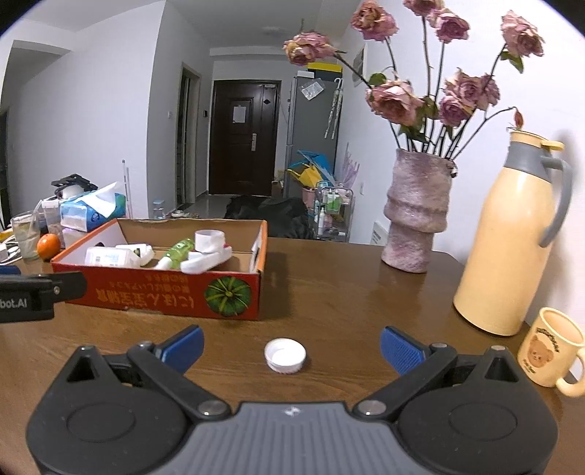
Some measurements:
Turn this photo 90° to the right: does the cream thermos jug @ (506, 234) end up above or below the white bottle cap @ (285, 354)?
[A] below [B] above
A
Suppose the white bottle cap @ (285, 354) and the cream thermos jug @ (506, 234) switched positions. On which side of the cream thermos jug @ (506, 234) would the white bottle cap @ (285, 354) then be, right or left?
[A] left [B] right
B
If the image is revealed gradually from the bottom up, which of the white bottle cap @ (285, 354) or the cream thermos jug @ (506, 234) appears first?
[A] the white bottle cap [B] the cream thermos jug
A
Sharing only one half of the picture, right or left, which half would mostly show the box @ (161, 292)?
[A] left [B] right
A
